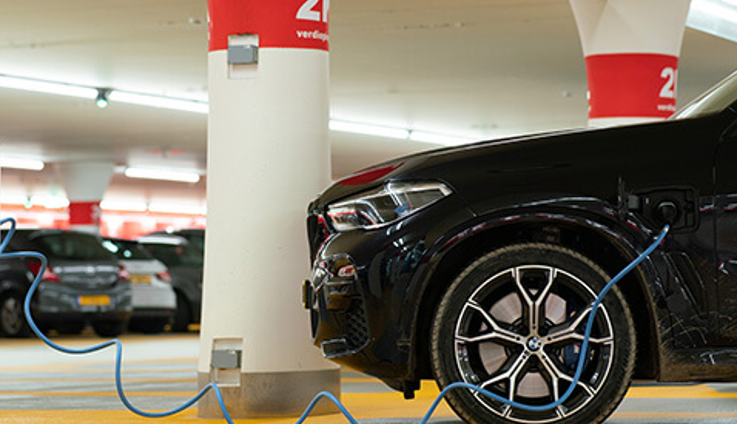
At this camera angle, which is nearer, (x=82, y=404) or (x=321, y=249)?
(x=321, y=249)

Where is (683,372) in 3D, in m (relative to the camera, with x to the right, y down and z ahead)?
(1.20, 0.61, 5.62)

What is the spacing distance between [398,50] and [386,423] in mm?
14596

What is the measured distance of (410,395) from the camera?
19.7ft

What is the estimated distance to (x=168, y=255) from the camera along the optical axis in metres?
20.7

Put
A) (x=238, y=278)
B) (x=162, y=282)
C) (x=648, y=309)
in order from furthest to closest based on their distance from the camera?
(x=162, y=282)
(x=238, y=278)
(x=648, y=309)

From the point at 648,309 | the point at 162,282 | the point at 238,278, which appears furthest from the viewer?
the point at 162,282

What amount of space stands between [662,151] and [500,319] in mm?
900

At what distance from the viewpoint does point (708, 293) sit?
5.59m

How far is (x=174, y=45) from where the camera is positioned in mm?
20497

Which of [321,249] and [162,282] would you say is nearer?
[321,249]

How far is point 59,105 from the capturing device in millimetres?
26610

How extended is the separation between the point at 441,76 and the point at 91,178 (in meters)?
16.4

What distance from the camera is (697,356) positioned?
5586 millimetres

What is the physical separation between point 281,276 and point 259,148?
66 cm

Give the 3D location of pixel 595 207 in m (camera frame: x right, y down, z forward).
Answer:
(0.87, -0.02, 5.64)

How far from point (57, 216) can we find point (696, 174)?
45.0 meters

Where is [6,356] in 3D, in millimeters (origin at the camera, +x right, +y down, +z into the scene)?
(-3627, 1454, 14683)

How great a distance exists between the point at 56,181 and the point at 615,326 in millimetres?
37583

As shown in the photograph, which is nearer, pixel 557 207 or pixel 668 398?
pixel 557 207

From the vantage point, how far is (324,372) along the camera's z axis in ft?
25.0

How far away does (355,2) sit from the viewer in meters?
17.2

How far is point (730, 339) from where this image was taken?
5.58m
